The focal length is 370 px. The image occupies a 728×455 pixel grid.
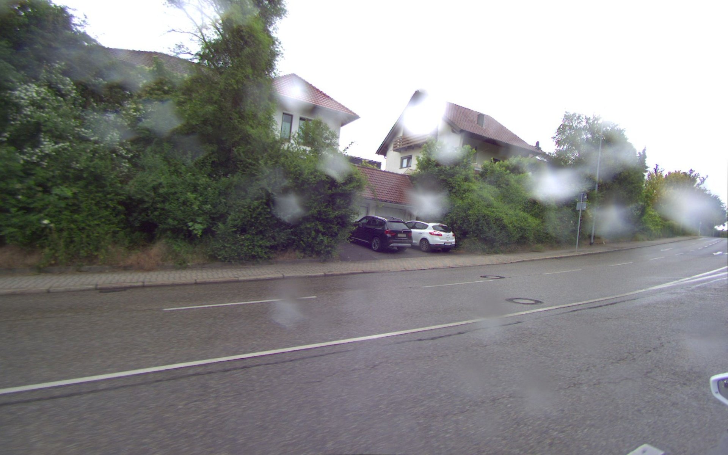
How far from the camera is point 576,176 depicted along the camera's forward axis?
3036 cm

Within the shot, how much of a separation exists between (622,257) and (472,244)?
25.0 ft

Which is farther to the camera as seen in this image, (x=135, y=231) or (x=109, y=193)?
(x=135, y=231)

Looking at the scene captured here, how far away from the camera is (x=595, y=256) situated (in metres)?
19.7

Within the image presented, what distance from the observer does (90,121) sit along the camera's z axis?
37.5ft

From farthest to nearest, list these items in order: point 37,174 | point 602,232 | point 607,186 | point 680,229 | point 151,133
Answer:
point 680,229, point 602,232, point 607,186, point 151,133, point 37,174

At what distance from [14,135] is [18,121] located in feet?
1.30

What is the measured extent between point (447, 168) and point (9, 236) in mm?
18915

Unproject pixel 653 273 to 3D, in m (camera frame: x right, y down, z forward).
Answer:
(9.46, 1.39, 12.33)

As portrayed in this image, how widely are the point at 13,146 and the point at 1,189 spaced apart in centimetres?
162

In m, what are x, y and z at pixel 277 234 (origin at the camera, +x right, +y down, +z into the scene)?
(-3.11, 0.15, 13.06)

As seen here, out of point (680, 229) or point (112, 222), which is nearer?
point (112, 222)

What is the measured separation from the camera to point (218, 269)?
11.4 metres

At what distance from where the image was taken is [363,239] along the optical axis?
59.9 ft

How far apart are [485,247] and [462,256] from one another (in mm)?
3011

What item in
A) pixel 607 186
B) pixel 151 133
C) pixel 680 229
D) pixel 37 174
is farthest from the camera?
pixel 680 229

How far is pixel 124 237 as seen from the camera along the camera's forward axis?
37.0 feet

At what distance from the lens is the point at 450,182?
21.6 meters

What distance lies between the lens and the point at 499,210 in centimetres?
2036

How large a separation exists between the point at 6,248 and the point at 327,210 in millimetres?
8922

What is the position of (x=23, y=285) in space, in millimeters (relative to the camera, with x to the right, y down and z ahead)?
(-7667, 1182, 8334)

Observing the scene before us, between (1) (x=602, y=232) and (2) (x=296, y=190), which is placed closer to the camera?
(2) (x=296, y=190)

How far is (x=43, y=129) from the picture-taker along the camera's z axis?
1025cm
